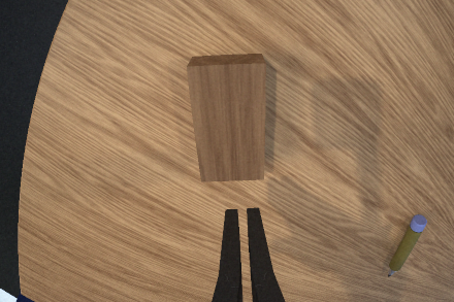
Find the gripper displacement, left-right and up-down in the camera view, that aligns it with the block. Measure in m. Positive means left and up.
(0.005, 0.033)
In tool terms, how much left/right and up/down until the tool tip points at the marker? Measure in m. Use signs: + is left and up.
(-0.147, -0.091)
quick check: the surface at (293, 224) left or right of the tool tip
right
